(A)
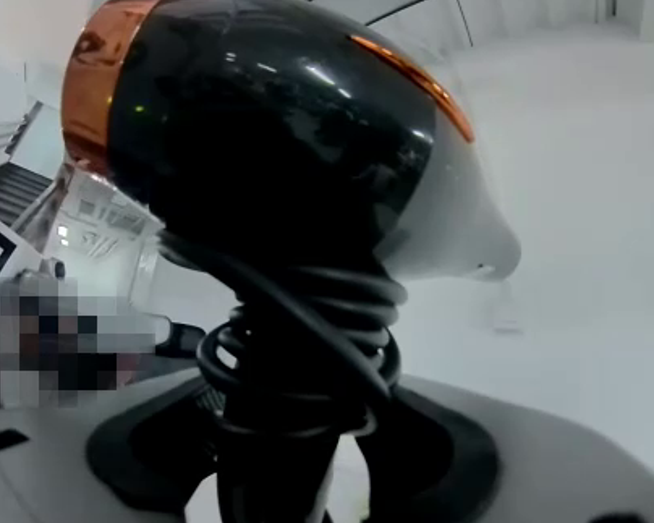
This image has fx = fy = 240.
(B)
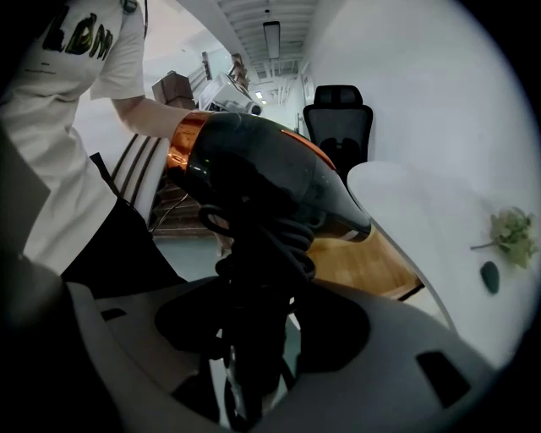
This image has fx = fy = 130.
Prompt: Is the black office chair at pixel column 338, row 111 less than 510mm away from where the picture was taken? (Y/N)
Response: N

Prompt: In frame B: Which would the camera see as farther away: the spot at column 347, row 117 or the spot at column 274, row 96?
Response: the spot at column 274, row 96

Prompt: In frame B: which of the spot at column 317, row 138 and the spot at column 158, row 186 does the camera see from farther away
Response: the spot at column 158, row 186

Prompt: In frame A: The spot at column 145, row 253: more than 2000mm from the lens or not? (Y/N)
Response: Y

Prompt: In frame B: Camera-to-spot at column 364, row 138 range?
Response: approximately 749mm

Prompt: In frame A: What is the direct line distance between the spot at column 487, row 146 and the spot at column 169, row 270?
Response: approximately 2616mm

